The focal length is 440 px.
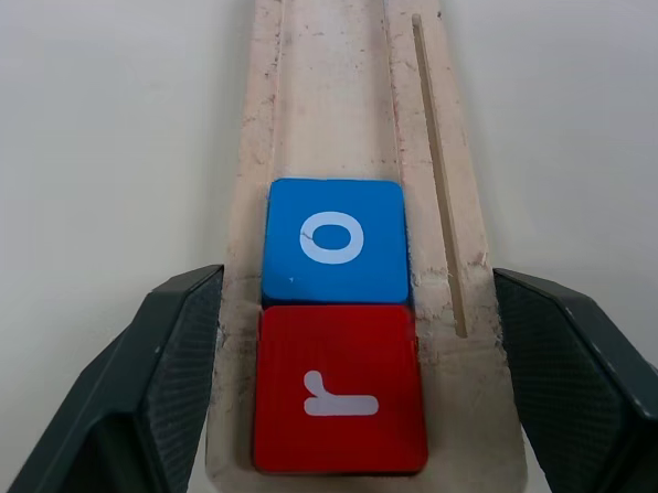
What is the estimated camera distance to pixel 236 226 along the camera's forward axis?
10.2 centimetres

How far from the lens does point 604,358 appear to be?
0.207 feet

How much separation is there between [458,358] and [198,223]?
76 millimetres

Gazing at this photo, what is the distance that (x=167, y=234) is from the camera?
11.7cm

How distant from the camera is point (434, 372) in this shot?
8.7cm

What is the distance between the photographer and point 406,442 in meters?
0.079

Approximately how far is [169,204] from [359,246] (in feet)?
0.188

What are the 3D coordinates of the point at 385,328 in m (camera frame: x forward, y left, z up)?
(0.090, -0.012, -0.017)

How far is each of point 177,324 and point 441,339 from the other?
0.172 feet

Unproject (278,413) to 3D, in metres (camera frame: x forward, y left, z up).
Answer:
(0.081, 0.009, -0.031)

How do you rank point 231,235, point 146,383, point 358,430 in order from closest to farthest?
point 146,383
point 358,430
point 231,235

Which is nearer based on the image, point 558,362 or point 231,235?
point 558,362

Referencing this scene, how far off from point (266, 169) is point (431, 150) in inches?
1.68

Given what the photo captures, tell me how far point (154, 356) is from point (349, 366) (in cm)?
3.8

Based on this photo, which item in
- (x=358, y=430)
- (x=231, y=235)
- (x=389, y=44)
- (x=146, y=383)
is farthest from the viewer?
(x=389, y=44)

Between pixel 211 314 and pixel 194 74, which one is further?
pixel 194 74

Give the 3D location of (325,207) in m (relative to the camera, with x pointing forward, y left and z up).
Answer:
(0.102, 0.001, 0.009)

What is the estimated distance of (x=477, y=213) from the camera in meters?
0.105

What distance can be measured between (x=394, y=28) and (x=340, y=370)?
0.344 ft

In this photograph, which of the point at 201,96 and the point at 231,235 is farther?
the point at 201,96

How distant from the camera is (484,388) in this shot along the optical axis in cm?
8.6

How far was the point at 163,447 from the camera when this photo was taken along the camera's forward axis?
0.204 ft

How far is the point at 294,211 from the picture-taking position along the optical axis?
101mm
